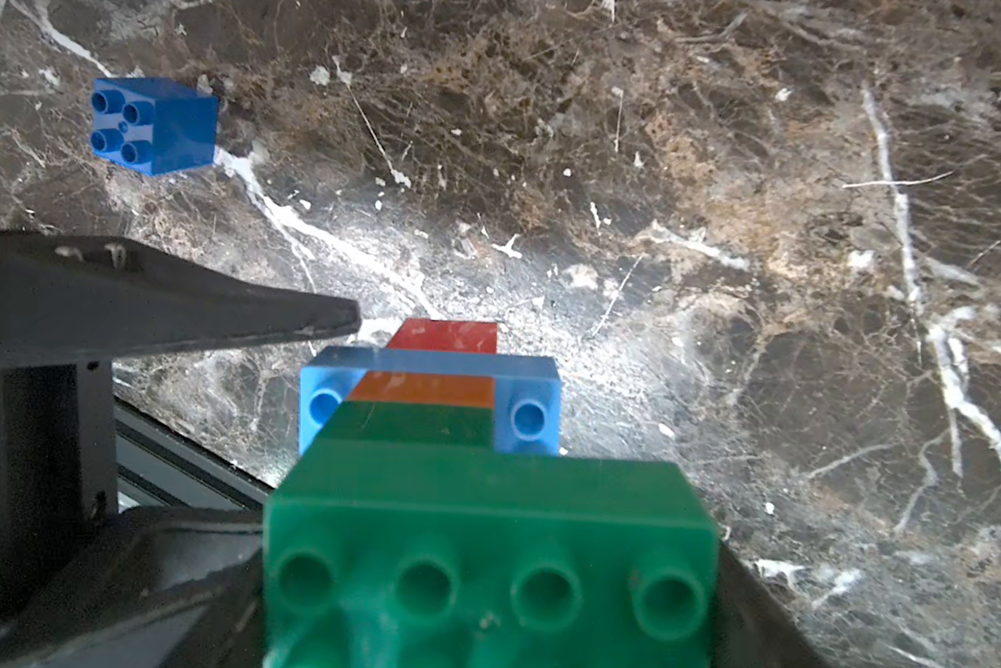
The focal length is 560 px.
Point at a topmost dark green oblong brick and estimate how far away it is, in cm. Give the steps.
Pixel: (487, 531)
Opposite edges: (265, 578), (708, 611)
Size in the image = √((708 − 265)² + (611 − 578)²) = 444 px
Real size ≈ 6.0 cm
Distance from the camera = focal length × real size / size in the image = 560 × 6.0 / 444 = 7.6 cm
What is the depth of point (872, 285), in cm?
22.3
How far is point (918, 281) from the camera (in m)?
0.219
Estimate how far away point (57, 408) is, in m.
0.146
